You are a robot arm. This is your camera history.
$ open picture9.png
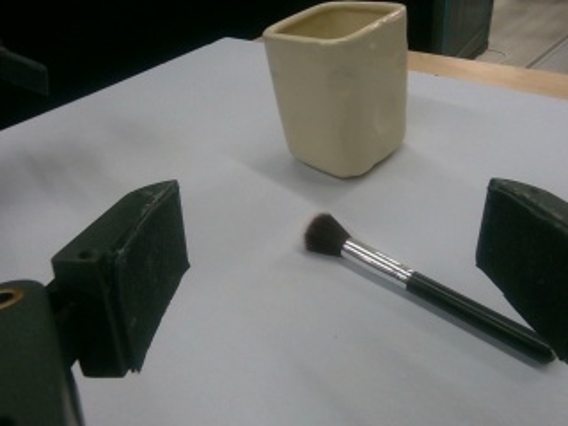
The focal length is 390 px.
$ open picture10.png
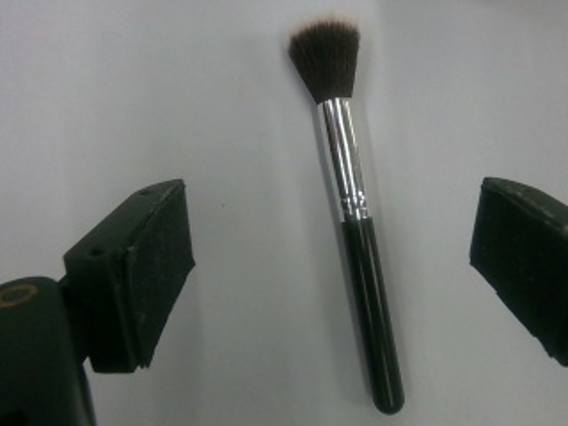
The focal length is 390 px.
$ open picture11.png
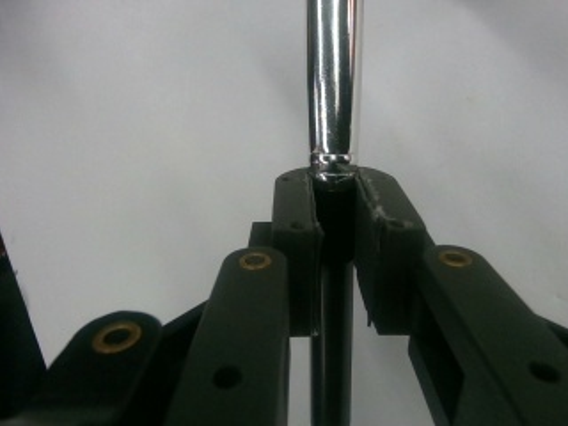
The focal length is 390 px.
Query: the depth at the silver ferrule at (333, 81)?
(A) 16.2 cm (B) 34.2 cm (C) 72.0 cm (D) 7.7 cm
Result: D
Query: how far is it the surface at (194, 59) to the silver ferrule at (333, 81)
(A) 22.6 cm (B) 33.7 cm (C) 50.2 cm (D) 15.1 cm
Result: D
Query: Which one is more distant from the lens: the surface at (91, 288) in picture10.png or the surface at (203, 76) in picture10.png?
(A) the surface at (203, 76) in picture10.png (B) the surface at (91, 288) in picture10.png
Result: A
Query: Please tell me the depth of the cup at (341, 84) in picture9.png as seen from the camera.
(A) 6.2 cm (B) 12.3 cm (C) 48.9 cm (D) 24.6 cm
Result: D
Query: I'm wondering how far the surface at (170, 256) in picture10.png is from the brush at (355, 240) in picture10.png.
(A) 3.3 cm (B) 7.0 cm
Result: B
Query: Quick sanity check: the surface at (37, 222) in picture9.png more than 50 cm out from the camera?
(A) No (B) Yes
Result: A
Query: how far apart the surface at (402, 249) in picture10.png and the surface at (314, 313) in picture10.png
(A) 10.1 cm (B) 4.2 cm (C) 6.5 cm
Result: B
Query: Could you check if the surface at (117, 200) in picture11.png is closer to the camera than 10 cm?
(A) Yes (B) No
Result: B
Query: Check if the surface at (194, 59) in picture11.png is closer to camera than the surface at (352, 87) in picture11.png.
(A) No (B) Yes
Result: A
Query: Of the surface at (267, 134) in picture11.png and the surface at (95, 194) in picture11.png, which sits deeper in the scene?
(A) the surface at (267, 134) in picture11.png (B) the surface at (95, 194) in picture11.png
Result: B
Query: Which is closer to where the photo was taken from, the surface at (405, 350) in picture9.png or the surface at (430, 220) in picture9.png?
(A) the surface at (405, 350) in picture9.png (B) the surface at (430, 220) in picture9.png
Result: A
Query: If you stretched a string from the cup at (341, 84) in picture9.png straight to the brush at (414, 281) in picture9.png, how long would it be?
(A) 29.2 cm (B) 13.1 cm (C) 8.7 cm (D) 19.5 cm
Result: B
